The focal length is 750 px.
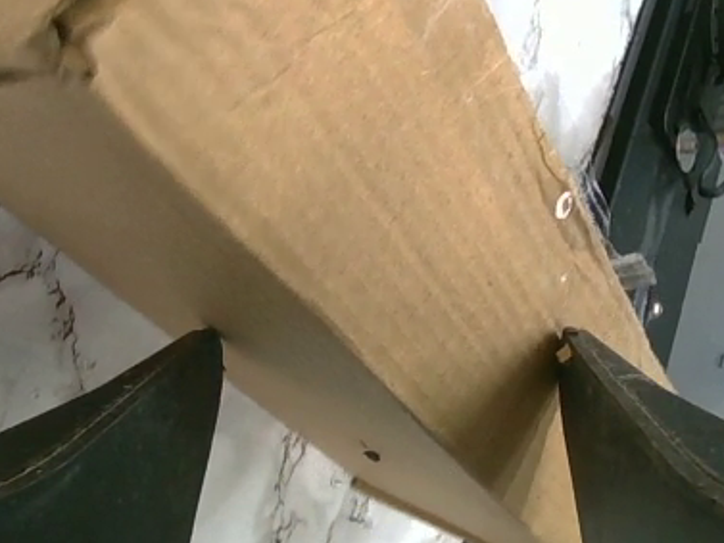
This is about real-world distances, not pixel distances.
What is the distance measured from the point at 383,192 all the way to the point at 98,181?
3.6 centimetres

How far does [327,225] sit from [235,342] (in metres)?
0.059

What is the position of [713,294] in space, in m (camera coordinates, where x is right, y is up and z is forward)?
(0.245, -0.016, 0.507)

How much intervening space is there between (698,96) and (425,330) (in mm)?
390

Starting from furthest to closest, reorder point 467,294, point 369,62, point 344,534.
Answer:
point 344,534 > point 467,294 > point 369,62

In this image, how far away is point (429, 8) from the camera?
100 millimetres

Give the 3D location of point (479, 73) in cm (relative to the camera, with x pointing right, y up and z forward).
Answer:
(1.8, 2.9, 11.0)

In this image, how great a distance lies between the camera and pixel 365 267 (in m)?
0.101

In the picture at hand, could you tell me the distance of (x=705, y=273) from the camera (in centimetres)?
49.0

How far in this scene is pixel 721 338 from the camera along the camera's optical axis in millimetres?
527

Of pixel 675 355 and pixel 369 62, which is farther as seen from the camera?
pixel 675 355

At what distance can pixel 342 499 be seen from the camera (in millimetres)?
245

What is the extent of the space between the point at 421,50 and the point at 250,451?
0.144 metres

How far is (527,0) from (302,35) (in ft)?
0.791

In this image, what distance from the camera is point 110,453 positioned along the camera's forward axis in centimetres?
9.9

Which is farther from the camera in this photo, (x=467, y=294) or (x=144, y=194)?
(x=467, y=294)

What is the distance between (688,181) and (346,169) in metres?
0.400

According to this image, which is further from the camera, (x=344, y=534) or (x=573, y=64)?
(x=573, y=64)

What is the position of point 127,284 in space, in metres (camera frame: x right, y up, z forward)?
(-0.048, -0.003, 0.158)

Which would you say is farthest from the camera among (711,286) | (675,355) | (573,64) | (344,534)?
(711,286)

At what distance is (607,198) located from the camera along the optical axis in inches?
14.91

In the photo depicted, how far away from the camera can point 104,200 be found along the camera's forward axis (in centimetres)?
10.5

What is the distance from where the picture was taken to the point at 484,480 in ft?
0.440
